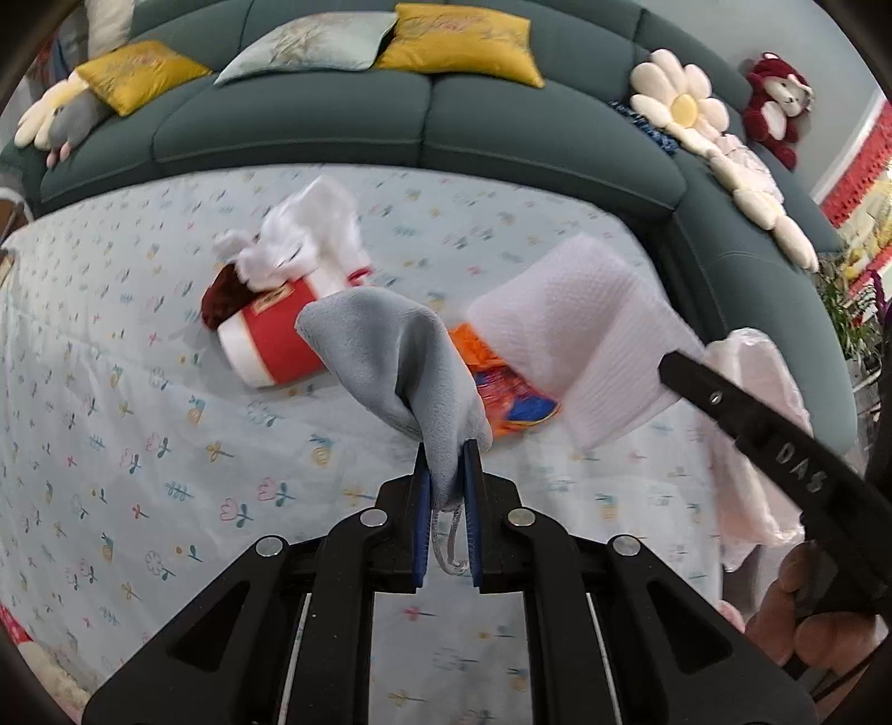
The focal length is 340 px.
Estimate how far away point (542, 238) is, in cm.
31.9
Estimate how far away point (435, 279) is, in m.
0.27
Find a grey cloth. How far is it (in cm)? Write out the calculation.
Position in the image: (385, 346)
Endpoints: (372, 412), (455, 348)
Span in pixels = √((455 − 372)² + (412 − 348)²) = 105 px
Physical span ≈ 3.3 cm
Depth = focal length × physical span / span in pixels = 340 × 3.3 / 105 = 10.7 cm
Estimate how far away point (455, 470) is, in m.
0.11
